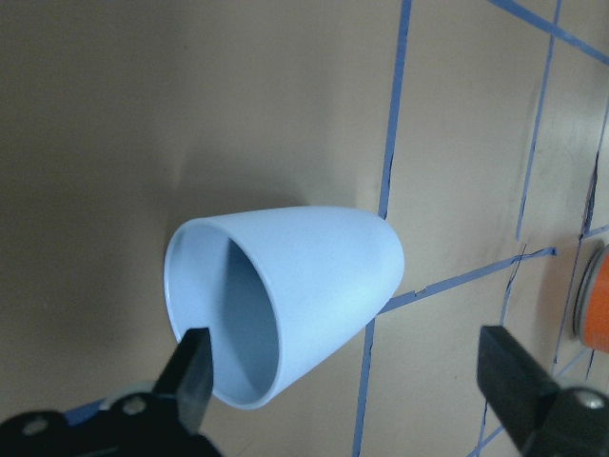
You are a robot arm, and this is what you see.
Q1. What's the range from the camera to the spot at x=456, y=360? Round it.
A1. 18in

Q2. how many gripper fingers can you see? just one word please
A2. two

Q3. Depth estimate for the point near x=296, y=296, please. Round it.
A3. 7in

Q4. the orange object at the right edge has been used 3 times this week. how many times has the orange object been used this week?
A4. it's been used 3 times this week.

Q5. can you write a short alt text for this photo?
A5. a pale cup-like object lies on its side on a table marked with blue lines, between two dark gripper fingers.

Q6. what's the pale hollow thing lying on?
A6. a table with blue lines

